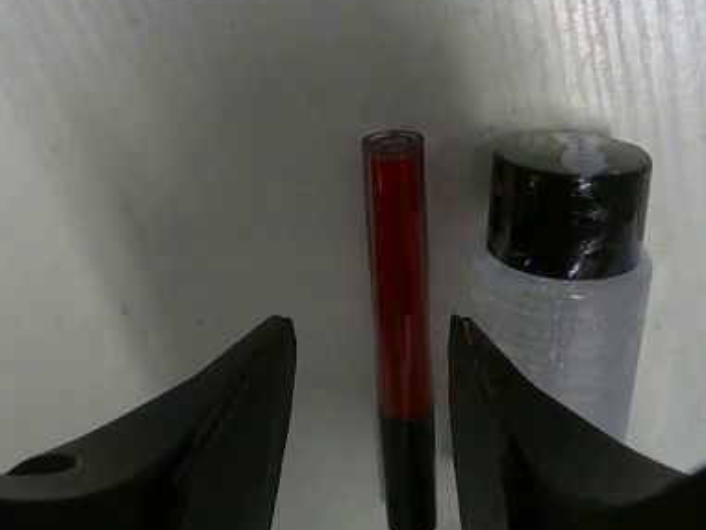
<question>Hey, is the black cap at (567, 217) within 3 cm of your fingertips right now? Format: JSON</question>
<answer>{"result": false}</answer>
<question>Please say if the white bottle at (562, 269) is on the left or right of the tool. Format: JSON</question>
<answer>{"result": "right"}</answer>
